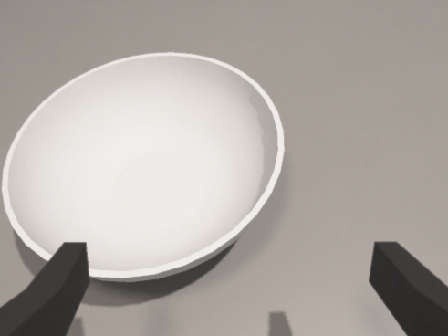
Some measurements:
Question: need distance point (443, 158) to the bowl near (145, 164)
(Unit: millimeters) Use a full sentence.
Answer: From point (443, 158) to the bowl near (145, 164) it is 191 millimeters.

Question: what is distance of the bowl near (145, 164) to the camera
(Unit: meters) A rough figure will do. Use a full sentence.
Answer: In this image, the depth of the bowl near (145, 164) is roughly 0.26 meters.

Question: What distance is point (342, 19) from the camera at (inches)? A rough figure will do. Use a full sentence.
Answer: The distance between the lens and point (342, 19) is 14 inches.

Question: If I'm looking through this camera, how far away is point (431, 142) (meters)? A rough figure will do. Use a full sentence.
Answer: Point (431, 142) has a depth from the camera of 0.26 meters.

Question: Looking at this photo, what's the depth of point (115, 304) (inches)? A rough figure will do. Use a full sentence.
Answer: Point (115, 304) has a depth from the camera of 8 inches.

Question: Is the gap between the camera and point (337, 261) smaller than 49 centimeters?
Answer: Yes.

